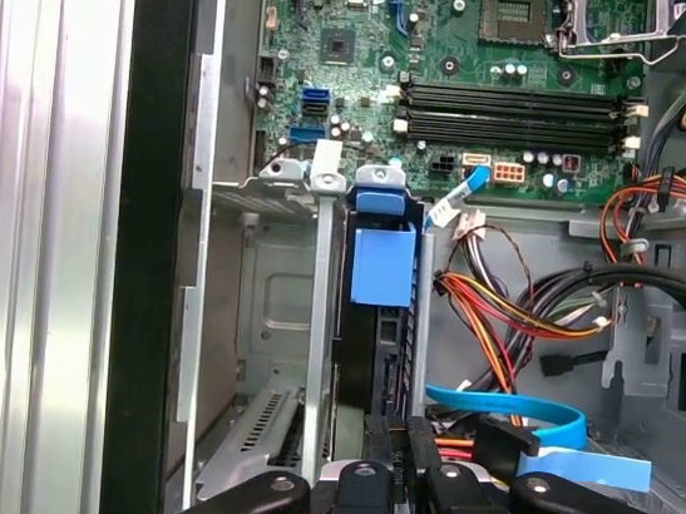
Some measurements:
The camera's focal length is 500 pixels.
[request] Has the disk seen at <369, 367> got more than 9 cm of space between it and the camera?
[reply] Yes
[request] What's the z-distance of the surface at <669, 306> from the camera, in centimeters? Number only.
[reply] 26.7
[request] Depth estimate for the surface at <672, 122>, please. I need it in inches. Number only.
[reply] 11.5
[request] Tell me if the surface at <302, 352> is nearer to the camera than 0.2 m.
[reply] No
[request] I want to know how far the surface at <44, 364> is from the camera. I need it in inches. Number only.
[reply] 13.3
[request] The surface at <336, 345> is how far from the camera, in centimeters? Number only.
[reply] 17.9
